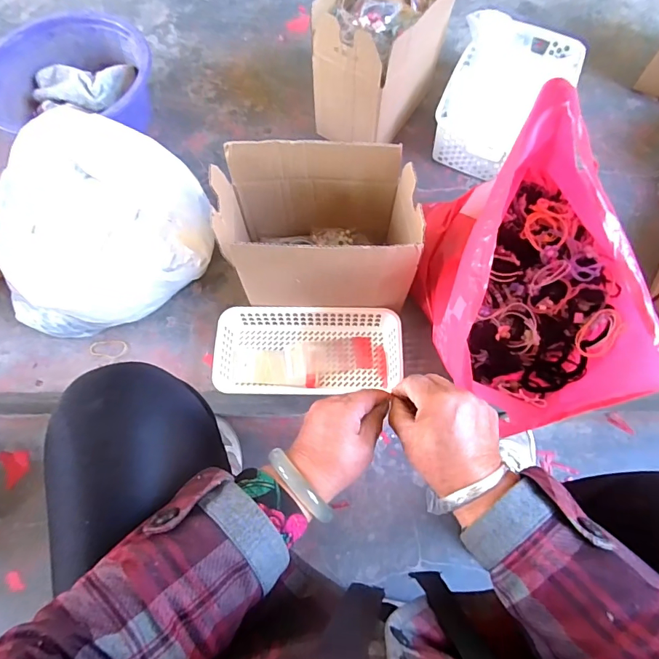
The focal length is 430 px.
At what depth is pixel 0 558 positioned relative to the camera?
751 millimetres

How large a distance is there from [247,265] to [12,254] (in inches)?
13.68

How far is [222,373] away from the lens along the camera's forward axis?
0.62 m

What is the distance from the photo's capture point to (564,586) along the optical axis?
284mm

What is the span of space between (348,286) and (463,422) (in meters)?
0.28

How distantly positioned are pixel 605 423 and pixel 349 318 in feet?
1.77

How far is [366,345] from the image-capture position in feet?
2.19

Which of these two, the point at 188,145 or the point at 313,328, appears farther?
the point at 188,145

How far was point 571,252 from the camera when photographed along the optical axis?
59.6cm

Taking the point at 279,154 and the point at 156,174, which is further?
the point at 156,174

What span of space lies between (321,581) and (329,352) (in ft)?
1.07

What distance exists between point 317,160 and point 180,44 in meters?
0.60

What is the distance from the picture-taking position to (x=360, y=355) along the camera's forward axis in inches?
26.00

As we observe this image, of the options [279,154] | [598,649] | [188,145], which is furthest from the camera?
[188,145]

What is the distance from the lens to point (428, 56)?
2.391 ft

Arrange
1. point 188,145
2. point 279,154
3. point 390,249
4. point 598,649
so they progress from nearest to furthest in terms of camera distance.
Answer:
1. point 598,649
2. point 390,249
3. point 279,154
4. point 188,145

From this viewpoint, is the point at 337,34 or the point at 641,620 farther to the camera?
the point at 337,34

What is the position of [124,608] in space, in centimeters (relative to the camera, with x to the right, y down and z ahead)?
(-13.2, 17.9, 27.7)

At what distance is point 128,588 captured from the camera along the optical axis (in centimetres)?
28.5

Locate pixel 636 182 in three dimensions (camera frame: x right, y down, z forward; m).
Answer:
(0.557, -0.267, 0.780)

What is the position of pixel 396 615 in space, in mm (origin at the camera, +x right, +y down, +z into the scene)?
(49, 207, 311)

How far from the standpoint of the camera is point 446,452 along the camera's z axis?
1.092ft

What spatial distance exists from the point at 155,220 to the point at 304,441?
48.2cm
